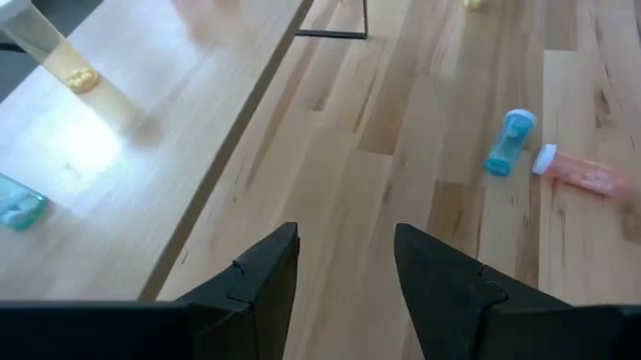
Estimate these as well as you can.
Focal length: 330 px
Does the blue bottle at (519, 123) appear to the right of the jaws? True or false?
true
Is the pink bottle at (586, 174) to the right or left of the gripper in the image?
right
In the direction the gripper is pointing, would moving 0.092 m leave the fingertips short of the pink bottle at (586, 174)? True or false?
true
